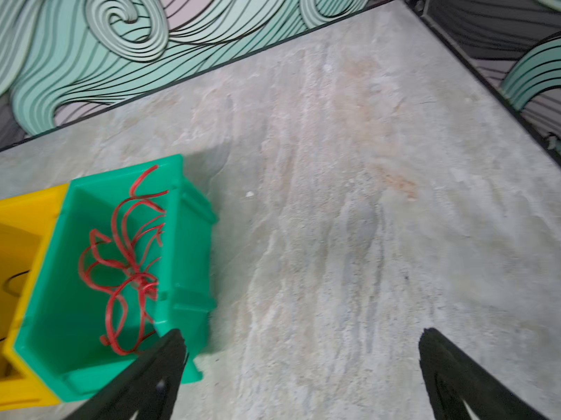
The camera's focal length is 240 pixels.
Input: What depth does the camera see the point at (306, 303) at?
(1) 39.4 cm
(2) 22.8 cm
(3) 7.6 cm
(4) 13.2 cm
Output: 2
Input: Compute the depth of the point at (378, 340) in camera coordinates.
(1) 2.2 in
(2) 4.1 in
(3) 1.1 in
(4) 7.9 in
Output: 4
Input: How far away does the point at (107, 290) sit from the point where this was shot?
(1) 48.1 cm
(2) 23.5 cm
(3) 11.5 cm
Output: 2
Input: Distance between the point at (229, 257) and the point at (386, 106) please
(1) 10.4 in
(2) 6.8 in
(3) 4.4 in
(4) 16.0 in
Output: 1
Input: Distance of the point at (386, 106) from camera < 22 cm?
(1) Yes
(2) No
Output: 2
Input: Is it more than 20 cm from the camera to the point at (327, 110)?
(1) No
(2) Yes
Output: 2
